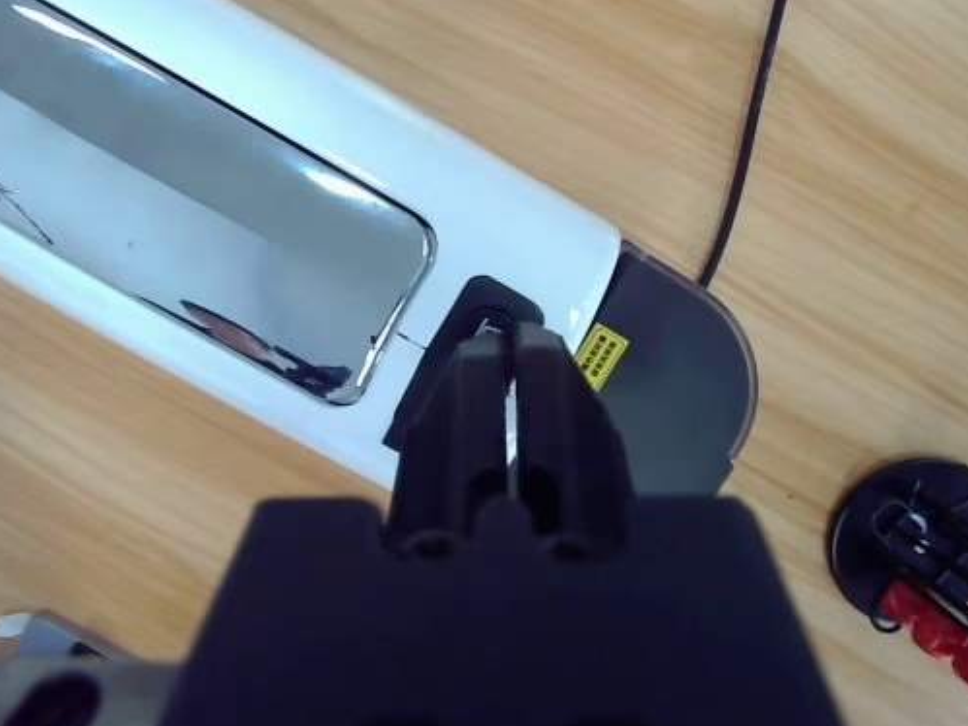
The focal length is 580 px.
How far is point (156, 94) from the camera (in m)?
0.130
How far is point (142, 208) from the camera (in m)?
0.132
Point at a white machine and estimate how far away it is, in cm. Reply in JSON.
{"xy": [90, 123], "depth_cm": 13.0}
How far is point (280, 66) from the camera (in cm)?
13.8
